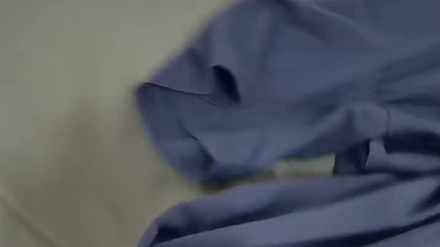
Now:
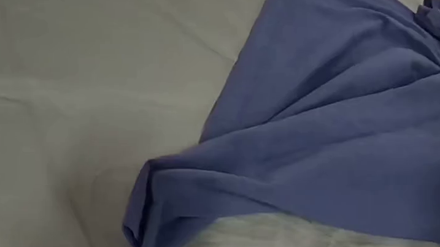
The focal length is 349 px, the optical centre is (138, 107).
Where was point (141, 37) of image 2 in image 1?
out of view
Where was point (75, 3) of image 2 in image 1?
out of view
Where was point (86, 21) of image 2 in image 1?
out of view
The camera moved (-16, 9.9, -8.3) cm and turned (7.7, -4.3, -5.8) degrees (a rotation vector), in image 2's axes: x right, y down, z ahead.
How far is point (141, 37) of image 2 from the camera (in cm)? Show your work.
In image 1: out of view, so can't triangulate
Depth by eye ≈ 28.2 cm
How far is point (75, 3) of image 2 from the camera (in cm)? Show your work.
In image 1: out of view, so can't triangulate
Depth by eye ≈ 30.5 cm
